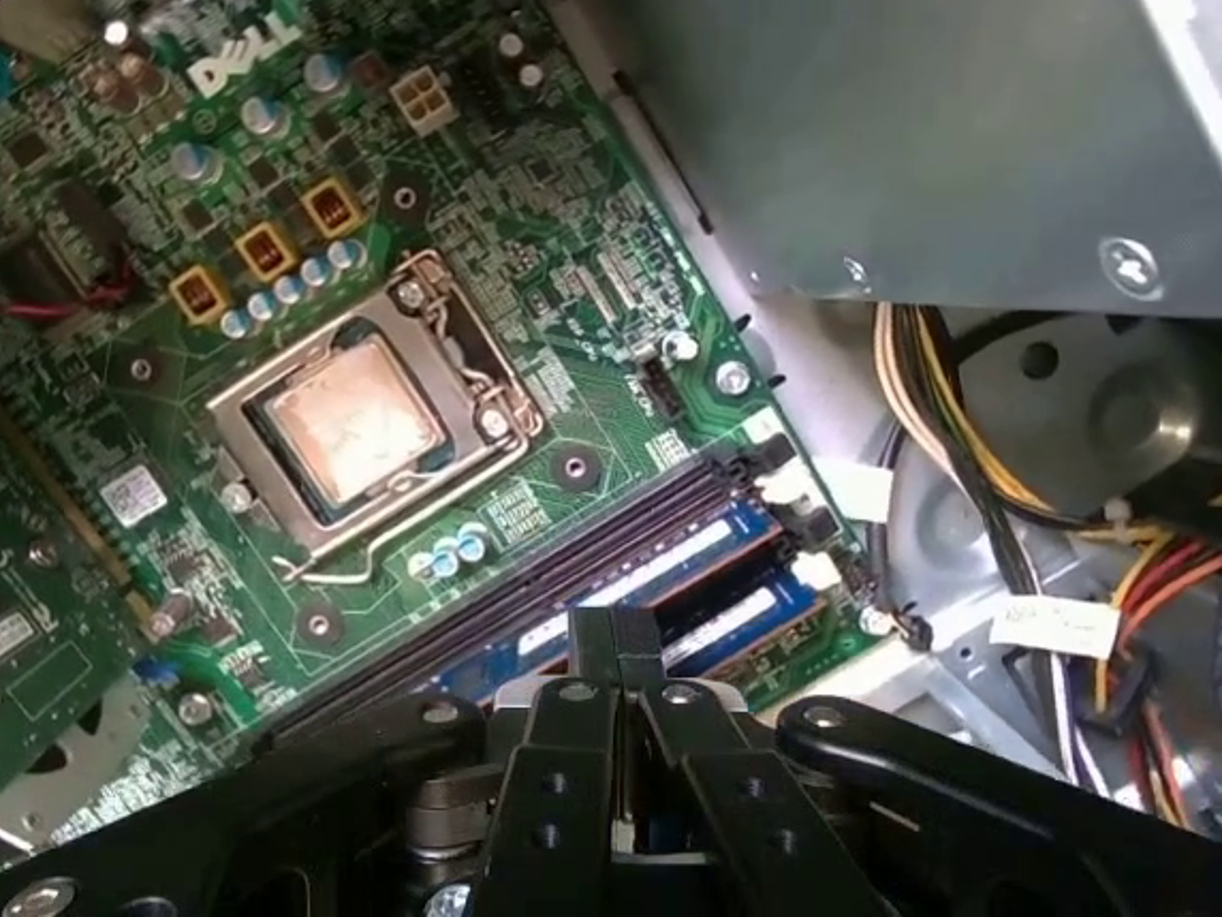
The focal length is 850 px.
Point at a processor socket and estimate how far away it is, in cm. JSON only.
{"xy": [394, 409], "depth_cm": 19.7}
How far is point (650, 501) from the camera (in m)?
0.201
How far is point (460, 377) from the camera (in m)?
0.198
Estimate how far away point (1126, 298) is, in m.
0.076
